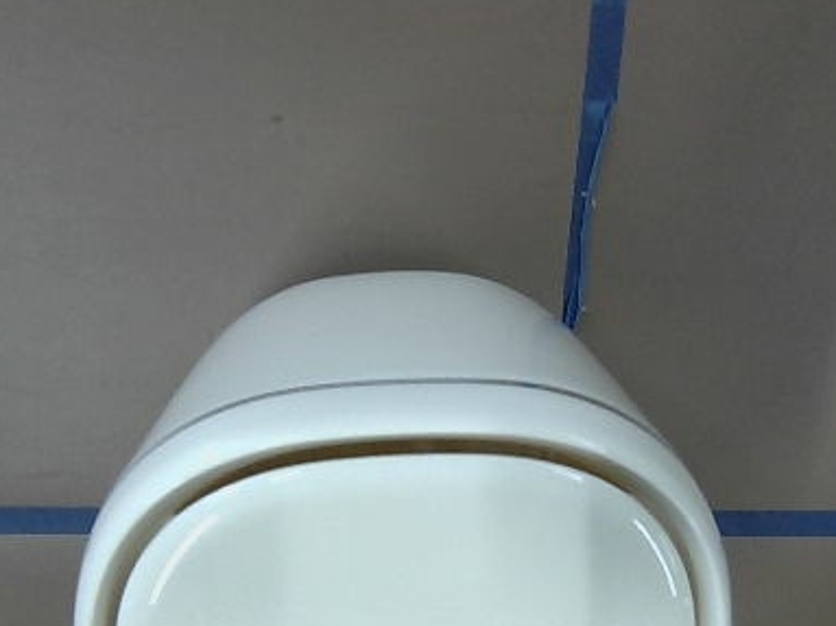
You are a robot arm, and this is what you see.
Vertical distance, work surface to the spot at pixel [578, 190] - 0.000 m.
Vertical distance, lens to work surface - 0.303 m.
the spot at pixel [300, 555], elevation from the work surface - 0.138 m.
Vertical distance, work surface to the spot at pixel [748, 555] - 0.000 m.
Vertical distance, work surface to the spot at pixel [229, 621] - 0.139 m.
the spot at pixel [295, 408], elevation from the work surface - 0.127 m.
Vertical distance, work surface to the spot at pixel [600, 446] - 0.135 m.
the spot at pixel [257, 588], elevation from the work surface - 0.139 m.
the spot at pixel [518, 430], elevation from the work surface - 0.134 m.
